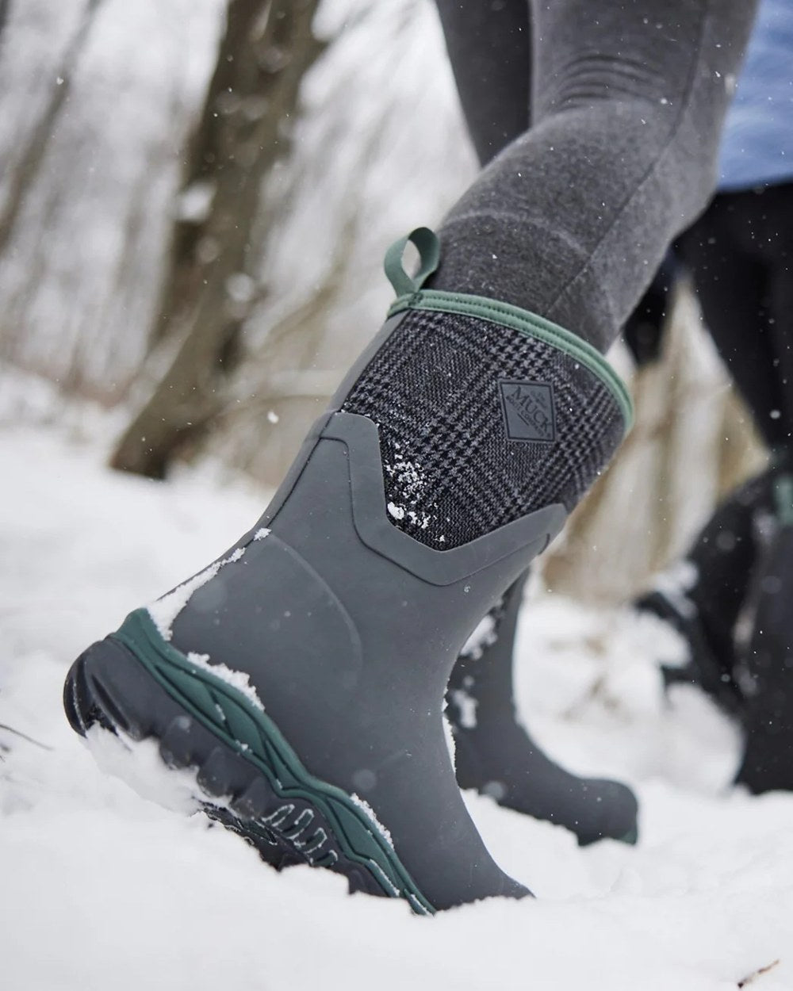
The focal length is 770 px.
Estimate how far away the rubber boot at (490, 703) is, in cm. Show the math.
Edge pixels: (509, 589), (633, 844)
True span ≈ 26.2 cm
Span in pixels = sqrt((633 - 509)^2 + (844 - 589)^2) = 284 px
Distance from the camera = focal length * true span / span in pixels = 770 * 26.2 / 284 = 71.0 cm
